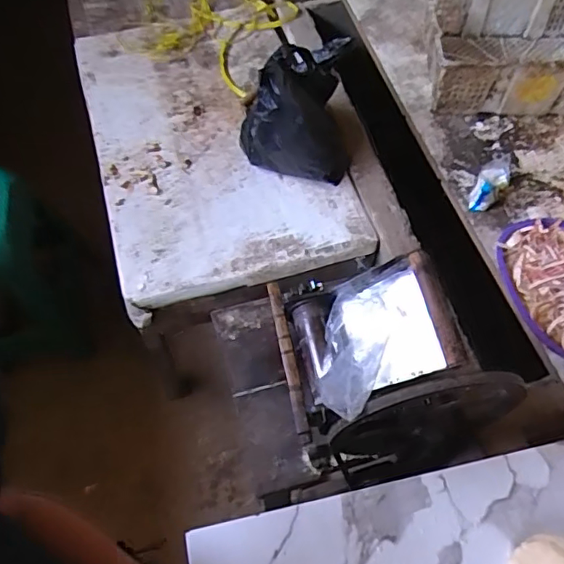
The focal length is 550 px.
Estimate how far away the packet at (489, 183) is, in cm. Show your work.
Edges: (505, 154), (479, 212)
Actual span ≈ 13.4 cm
Span in the image = sqrt((505 - 479)^2 + (212 - 154)^2) = 64 px
Depth = focal length * actual span / span in the image = 550 * 13.4 / 64 = 115.2 cm
